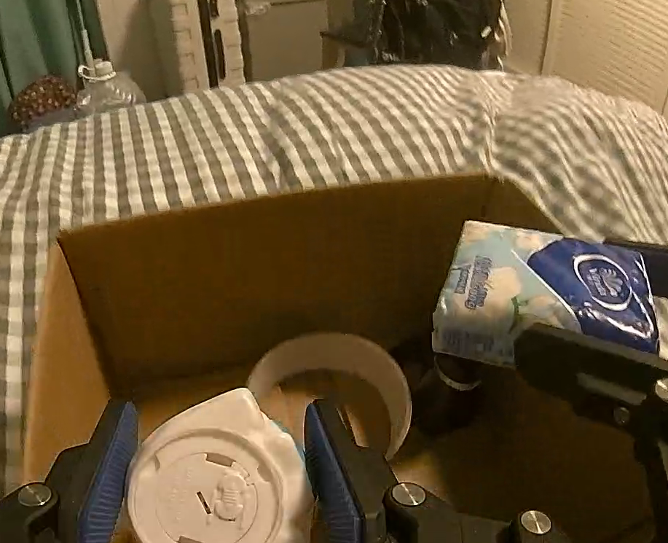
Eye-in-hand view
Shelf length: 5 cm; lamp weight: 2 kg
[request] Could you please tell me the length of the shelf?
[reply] 5 cm
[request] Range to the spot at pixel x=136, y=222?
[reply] 6.2 inches
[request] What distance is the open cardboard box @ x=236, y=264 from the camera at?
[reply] 7.4 inches
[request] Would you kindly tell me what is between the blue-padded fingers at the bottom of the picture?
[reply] A white plastic object with a round face
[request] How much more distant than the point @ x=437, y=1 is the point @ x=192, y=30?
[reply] 12.8 inches
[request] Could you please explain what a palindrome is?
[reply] A palindrome is a word or phrase that reads the same forwards and backwards.
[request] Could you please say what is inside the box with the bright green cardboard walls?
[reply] The box's walls are brown, not green; a ring-shaped object is inside.
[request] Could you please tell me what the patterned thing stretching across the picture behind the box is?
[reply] A checkered bed cover
